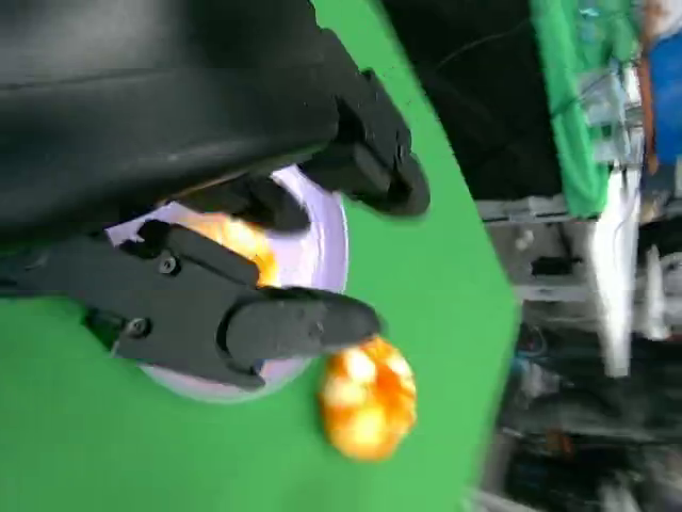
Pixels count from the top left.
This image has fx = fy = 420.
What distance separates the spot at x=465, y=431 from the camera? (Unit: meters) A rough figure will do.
0.51 m
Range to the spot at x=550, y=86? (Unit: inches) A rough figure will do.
31 in
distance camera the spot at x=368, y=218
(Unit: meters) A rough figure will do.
0.42 m
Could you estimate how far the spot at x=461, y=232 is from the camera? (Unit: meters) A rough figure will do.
0.56 m
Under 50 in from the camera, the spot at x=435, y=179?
Yep
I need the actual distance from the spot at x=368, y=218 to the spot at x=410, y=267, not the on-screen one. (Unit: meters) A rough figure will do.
0.08 m
